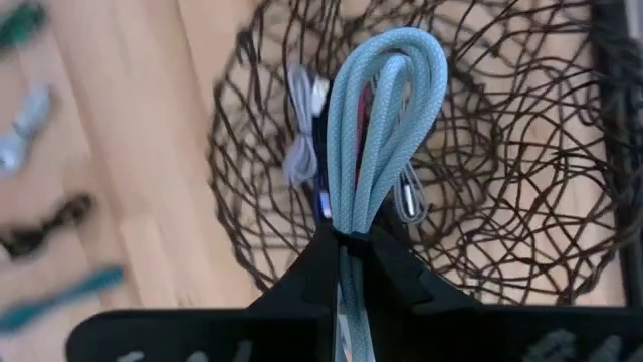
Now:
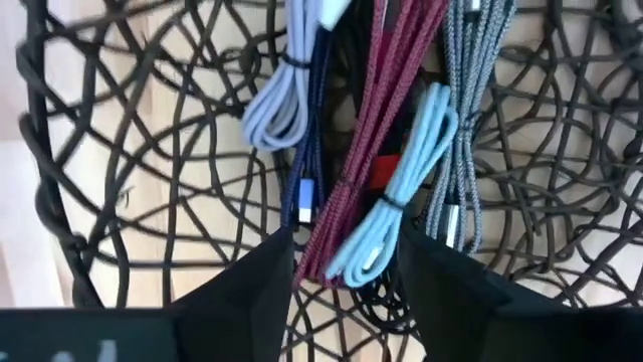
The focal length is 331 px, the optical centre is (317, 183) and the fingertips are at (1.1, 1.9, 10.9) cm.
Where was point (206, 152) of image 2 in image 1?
[267, 190]
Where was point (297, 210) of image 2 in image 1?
[322, 210]
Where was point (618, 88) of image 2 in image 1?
[474, 103]
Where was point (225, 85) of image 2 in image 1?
[271, 153]
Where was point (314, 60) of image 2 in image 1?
[314, 131]
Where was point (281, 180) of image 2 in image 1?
[308, 198]
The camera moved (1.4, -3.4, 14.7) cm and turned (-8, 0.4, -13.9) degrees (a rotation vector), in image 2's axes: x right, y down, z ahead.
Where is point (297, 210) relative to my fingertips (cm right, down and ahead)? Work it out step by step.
Same point in image 1: (322, 210)
Lens distortion: small
With the camera's turn undone = (322, 210) rotated by (8, -0.4, 13.9) degrees = (319, 164)
Parallax in y = 164 − 210 = -46 px
Pixels from centre = 164 − 183 = -19 px
Depth = (focal length × move down − pixels from centre × move ahead) / parallax = (331 × (-3.4) − (-19) × 14.7) / (-46) = (-1125.4 − (-279.3)) / (-46) = -846.1 / (-46) = 18.4 cm
Right of the camera = (x − centre x) × depth / focal length = (297 − 317) × 18.4 / 331 = -1.1 cm
Down from the camera = (y − centre y) × depth / focal length = (210 − 183) × 18.4 / 331 = 1.5 cm
Offset = (right, down, depth) − fingertips = (-1.1, 1.5, 18.4) − (1.1, 1.9, 10.9) = (-2.2, -0.4, 7.5) cm
Between the fingers? no
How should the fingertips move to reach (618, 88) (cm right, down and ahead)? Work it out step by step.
Same point in image 1: (474, 103)
Lens distortion: small
With the camera's turn undone = (474, 103) rotated by (8, -0.4, 13.9) degrees = (498, 95)
Parallax in x = 498 − 618 = -120 px
Pixels from centre = 498 − 317 = 181 px
Depth = (focal length × move right − pixels from centre × move ahead) / parallax = (331 × 1.4 − 181 × 14.7) / (-120) = (463.4 − 2660.7) / (-120) = -2197.3 / (-120) = 18.3 cm
Right of the camera ≈ 16.9 cm
Down from the camera ≈ -5.3 cm
Offset = (right, down, depth) − fingertips = (16.9, -5.3, 18.3) − (1.1, 1.9, 10.9) = (15.8, -7.2, 7.4) cm
Between the fingers? no
